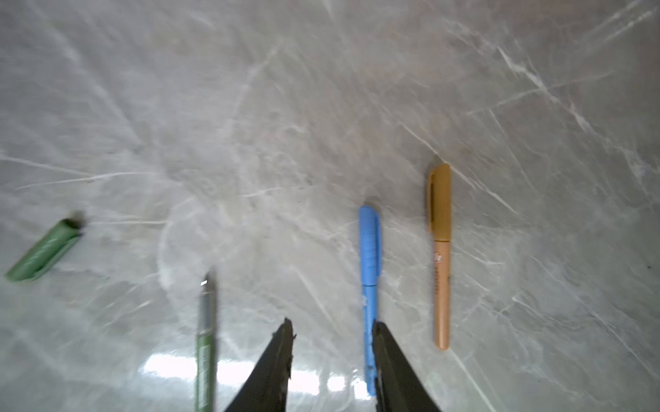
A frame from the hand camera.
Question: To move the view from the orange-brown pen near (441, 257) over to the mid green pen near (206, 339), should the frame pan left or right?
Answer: left

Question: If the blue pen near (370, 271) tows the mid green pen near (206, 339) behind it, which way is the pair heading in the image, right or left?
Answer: right

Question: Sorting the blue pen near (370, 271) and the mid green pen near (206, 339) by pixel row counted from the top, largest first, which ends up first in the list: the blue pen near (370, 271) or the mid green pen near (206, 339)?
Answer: the mid green pen

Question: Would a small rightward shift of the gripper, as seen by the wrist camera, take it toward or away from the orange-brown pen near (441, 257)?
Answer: toward

